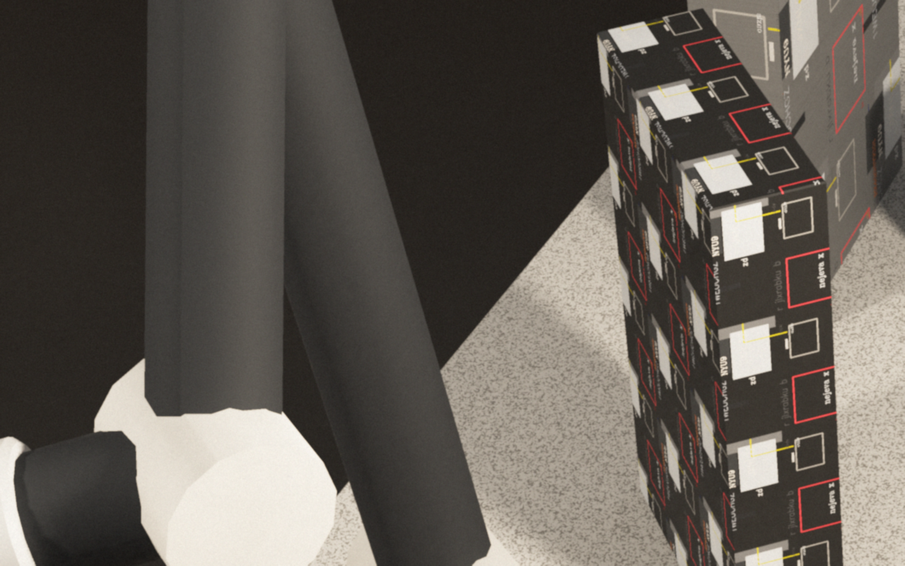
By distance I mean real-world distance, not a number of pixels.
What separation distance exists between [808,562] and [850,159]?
0.381 metres

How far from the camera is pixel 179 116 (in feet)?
3.501

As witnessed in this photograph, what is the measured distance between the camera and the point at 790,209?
1307 millimetres

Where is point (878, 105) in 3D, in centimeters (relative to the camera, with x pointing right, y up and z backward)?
(26.2, 10.9, -177.0)

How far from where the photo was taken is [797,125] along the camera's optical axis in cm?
163.7

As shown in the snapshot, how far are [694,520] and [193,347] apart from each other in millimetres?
484

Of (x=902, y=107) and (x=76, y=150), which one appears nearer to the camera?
(x=902, y=107)

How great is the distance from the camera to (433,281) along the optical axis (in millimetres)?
2918

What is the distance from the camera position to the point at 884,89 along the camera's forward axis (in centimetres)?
177.6

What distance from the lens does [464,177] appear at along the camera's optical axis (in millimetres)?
3069

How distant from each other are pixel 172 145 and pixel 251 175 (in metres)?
0.031

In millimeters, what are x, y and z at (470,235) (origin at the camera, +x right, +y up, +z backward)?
(19, 49, -2979)

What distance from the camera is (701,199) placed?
130.5 centimetres

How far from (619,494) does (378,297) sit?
44.3 centimetres

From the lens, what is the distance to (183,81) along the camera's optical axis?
106.6cm

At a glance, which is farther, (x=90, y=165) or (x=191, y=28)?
(x=90, y=165)

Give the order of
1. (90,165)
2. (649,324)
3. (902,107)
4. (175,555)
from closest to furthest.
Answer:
(175,555), (649,324), (902,107), (90,165)
